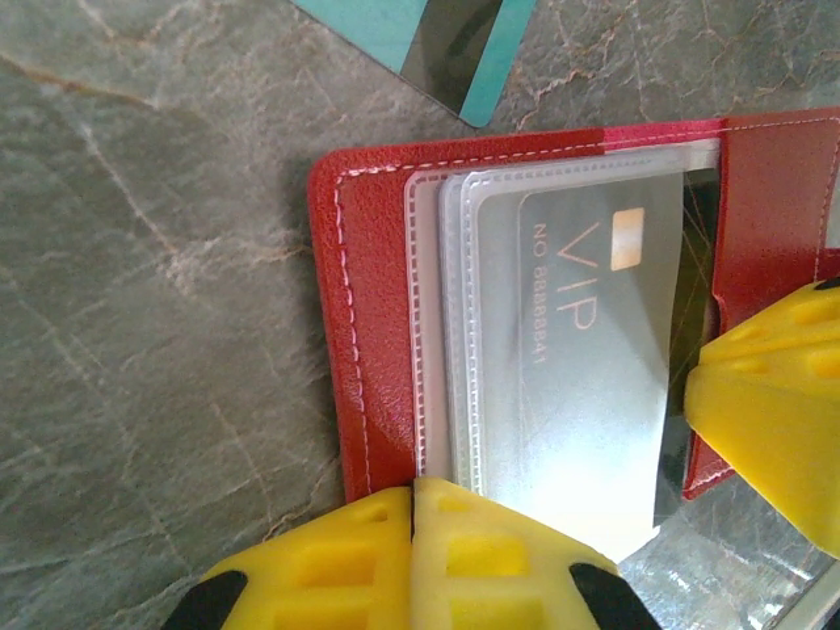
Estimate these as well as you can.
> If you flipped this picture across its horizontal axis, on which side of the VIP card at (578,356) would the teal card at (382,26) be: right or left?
left
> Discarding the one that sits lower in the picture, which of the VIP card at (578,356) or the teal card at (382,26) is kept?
the teal card
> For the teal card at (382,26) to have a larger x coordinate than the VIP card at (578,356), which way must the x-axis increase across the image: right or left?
left
